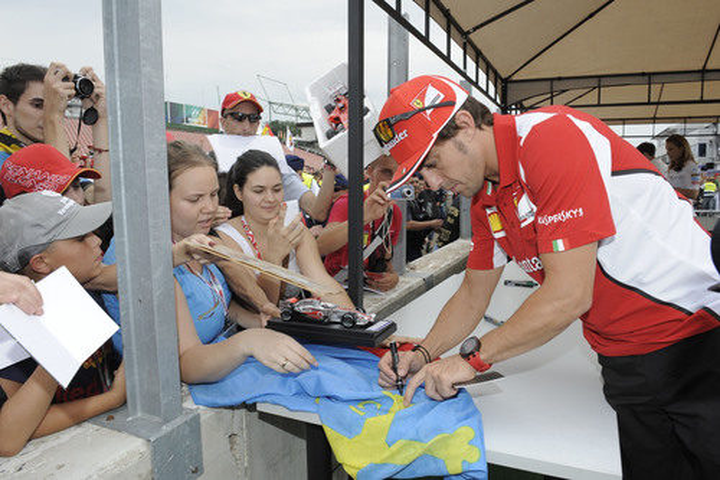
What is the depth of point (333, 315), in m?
1.626
